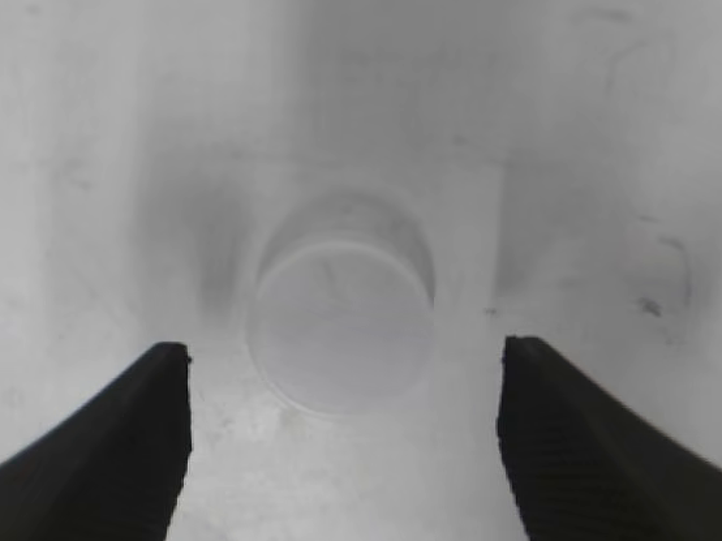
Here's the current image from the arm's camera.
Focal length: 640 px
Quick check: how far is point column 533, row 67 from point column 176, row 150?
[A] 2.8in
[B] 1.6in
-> A
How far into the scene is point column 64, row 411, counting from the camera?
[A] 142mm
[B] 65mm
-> A
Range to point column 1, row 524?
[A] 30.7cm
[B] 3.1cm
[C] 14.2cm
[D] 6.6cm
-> D
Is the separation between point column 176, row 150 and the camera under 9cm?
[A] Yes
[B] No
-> B
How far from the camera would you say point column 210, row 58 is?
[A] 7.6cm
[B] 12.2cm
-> B
